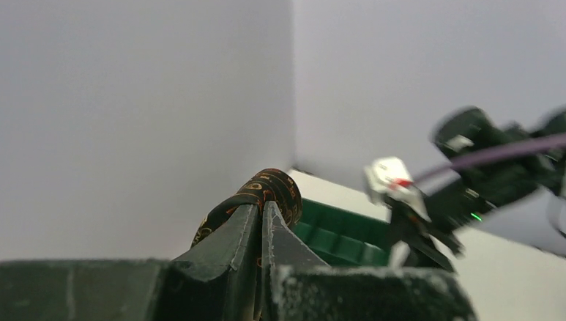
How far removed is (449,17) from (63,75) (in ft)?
2.17

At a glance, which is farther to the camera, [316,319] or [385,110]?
[385,110]

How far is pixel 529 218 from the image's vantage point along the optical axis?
748 mm

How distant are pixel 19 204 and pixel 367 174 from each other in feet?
1.34

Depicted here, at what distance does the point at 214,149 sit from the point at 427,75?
0.49 meters

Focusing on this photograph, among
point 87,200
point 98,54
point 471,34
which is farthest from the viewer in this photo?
point 471,34

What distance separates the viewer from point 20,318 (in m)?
0.03

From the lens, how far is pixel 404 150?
0.83m

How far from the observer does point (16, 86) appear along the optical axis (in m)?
0.33

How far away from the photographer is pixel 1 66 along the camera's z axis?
1.023 feet

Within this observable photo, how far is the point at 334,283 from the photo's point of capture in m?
0.03

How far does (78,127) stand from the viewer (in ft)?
1.30

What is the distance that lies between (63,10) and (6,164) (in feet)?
0.60

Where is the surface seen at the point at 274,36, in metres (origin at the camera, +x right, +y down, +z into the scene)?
(-0.021, -0.284, 0.733)

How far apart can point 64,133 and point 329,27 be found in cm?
59.8

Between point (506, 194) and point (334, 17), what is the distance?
1.805ft

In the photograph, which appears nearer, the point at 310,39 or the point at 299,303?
the point at 299,303

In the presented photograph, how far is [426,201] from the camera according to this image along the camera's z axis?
38.6 cm

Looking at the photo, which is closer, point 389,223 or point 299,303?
point 299,303

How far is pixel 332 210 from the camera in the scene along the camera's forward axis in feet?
2.47

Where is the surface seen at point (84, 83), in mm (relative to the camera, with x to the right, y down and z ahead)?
(-249, -96, 389)

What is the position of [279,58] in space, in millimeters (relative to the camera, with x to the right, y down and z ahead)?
(-10, -249, 781)

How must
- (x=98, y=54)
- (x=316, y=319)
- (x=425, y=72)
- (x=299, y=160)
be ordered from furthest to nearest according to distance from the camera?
1. (x=299, y=160)
2. (x=425, y=72)
3. (x=98, y=54)
4. (x=316, y=319)
